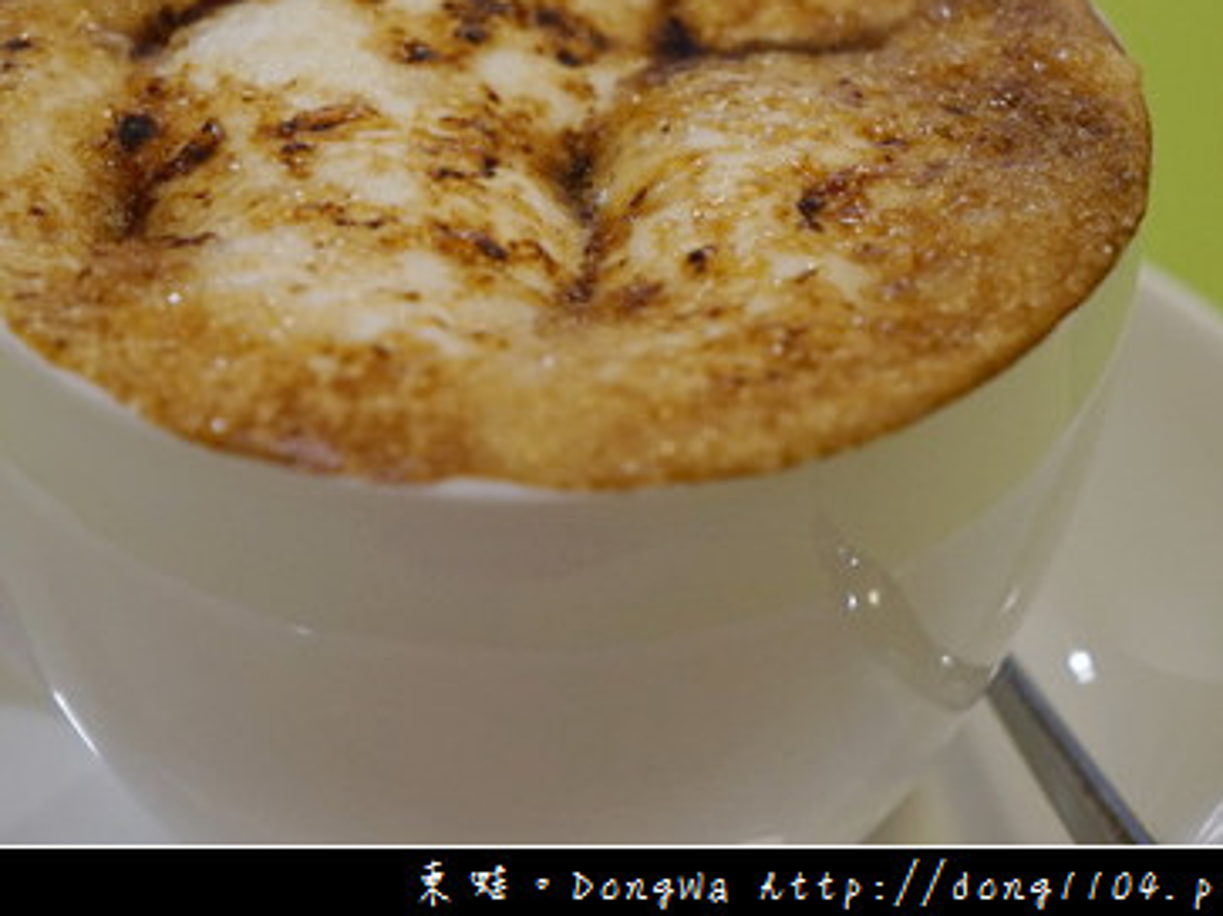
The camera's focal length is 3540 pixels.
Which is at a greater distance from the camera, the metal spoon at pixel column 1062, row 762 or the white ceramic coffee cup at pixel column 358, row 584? The metal spoon is further.
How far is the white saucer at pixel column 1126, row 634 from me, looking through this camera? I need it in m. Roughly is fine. 0.32 meters.
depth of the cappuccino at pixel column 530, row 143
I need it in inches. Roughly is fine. About 11 inches from the camera.
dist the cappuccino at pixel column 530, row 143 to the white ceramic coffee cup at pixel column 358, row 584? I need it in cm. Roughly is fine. Roughly 5 centimeters in a straight line.
